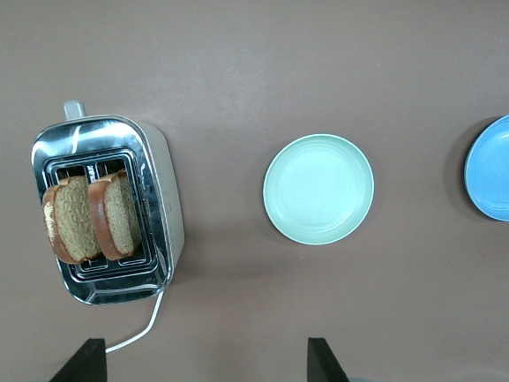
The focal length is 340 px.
Q: From the camera's perspective, if the gripper moves sideways to knock the toaster aside, is the gripper side farthest from the toaster its right or left?
A: right
Q: If the image were rotated by four quarter turns, would the toaster sit on the right or left?
A: left
